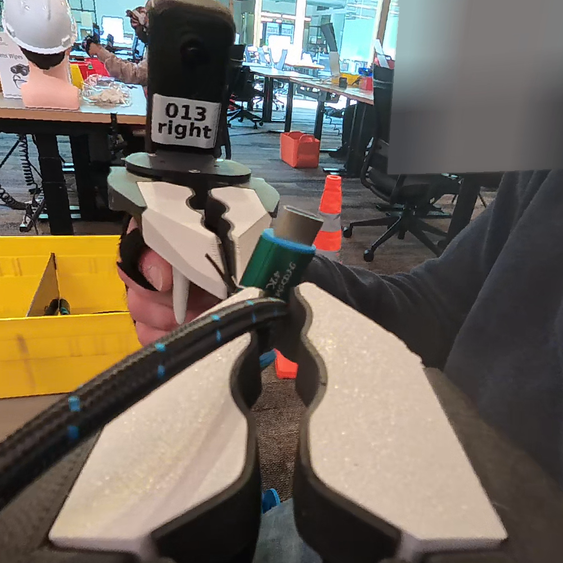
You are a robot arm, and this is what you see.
Is the green plug at 275,261 further away from the camera than pixel 99,262? Yes or no?
Answer:
No.
How far is pixel 405,436 from me, looking through this camera? Use a full sentence.
Answer:
The depth at pixel 405,436 is 7.6 cm.
Say the depth of pixel 154,327. Use a full sentence.
Answer:
By my estimate, pixel 154,327 is 27.3 cm from the camera.
In the actual world, pixel 405,436 is how far from the green plug at 275,261? Use a full sentence.
Answer:
The vector from pixel 405,436 to the green plug at 275,261 has a length of 6.5 cm.
Tell me the distance from the camera to pixel 280,250. Use a full sentence.
Answer:
Seen from the camera, pixel 280,250 lies at a depth of 12.6 cm.
Where along the depth axis is pixel 343,427, counting from the camera? Use a full sentence.
Answer:
In this image, the depth of pixel 343,427 is roughly 7.8 cm.
